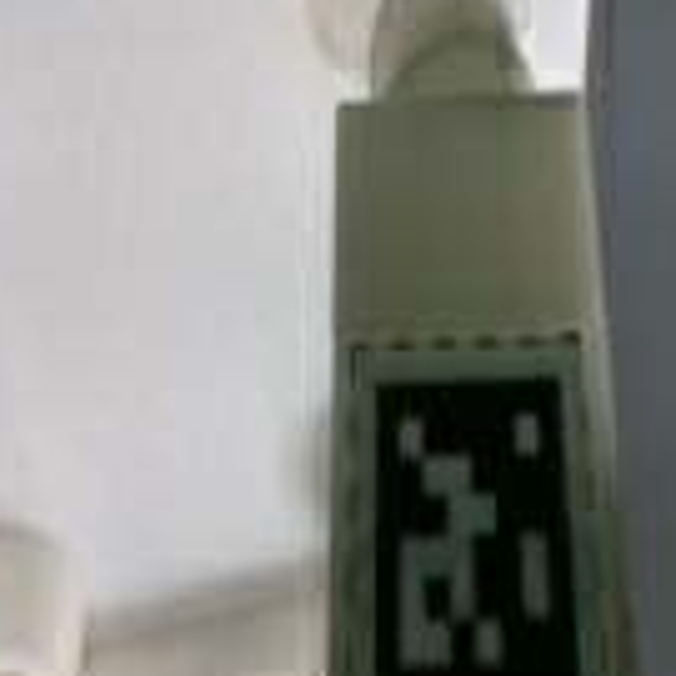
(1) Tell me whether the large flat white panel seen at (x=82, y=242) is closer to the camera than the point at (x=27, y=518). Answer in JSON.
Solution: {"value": true}
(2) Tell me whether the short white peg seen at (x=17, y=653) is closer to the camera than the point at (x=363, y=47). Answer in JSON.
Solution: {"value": false}
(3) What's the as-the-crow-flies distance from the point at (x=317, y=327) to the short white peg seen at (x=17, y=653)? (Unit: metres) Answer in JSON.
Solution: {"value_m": 0.095}
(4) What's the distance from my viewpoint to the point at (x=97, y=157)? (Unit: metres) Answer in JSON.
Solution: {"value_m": 0.204}
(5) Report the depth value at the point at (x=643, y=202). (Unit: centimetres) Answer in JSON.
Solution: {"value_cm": 22.4}
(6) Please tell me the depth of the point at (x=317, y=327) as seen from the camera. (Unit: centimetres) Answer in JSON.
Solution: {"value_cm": 23.0}
